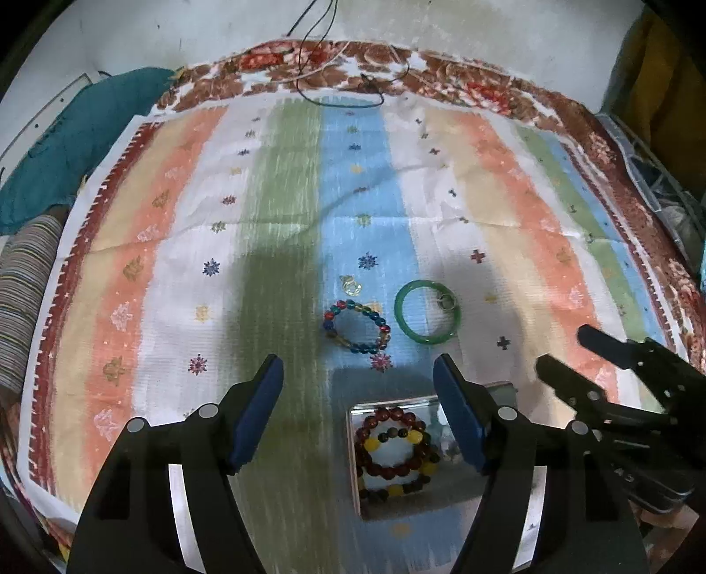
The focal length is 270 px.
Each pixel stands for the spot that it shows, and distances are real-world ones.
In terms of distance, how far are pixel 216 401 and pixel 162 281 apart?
6.51 inches

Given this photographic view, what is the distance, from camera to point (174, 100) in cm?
47.5

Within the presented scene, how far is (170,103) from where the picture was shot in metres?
0.472

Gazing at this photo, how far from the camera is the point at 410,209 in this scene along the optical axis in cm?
35.2

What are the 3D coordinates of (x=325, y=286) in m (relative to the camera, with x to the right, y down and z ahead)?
(-0.035, -0.006, 0.293)

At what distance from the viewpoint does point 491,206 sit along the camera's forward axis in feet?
1.232

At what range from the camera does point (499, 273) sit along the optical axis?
1.042ft

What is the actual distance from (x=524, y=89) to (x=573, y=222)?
25.18 inches

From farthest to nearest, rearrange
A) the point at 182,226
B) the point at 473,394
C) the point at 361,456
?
the point at 182,226
the point at 361,456
the point at 473,394

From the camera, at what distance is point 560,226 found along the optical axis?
388mm

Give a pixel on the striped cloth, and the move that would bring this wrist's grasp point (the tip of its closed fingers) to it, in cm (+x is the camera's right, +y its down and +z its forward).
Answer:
(283, 212), offset (-9.7, -13.8, 20.5)

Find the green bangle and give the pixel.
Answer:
(427,312)

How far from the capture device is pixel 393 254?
1.045 ft

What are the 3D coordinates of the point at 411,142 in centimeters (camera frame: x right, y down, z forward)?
(9.7, -26.9, 43.3)

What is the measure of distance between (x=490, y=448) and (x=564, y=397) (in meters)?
0.094

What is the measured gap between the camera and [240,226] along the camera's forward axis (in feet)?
1.040

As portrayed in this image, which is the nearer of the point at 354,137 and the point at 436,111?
the point at 354,137

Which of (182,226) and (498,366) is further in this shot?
(182,226)
